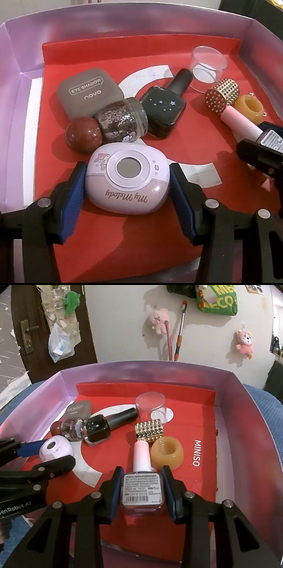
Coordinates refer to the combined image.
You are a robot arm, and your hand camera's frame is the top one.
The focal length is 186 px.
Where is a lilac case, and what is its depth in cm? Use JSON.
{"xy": [127, 186], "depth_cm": 9.4}
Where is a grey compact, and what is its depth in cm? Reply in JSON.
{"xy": [88, 93], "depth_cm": 14.3}
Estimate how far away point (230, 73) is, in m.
0.201
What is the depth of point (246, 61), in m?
0.219
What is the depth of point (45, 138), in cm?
13.8
